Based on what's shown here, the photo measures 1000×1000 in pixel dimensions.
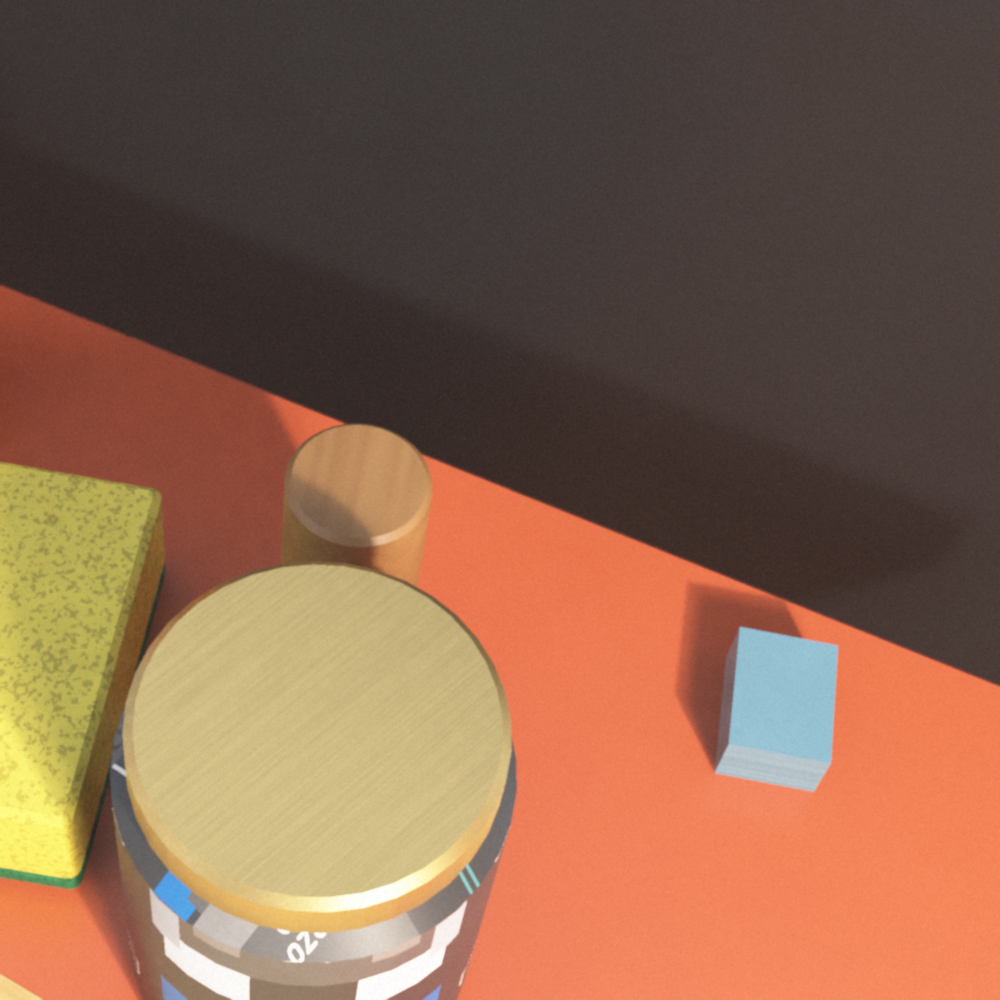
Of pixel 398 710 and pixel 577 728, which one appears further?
pixel 577 728

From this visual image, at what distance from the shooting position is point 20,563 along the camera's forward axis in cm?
47.8

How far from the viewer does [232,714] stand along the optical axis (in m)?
0.38

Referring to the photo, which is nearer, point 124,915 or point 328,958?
point 328,958

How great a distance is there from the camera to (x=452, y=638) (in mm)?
392

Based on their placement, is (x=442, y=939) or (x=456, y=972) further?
(x=456, y=972)

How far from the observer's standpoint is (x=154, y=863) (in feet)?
1.24

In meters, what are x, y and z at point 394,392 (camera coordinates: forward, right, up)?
(0.858, -0.047, 0.047)

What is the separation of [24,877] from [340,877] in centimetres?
14.2

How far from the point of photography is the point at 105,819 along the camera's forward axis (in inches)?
19.16

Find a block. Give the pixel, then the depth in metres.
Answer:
(777, 709), 0.506 metres

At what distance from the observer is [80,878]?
1.553 feet

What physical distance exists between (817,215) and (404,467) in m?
0.28

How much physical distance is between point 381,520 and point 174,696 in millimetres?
79

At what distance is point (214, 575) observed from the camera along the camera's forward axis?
0.53m

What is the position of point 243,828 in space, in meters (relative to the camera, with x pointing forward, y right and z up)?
(0.365, -0.048, -0.062)

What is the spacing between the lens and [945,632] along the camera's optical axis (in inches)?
33.09

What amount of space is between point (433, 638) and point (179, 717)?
2.09 inches
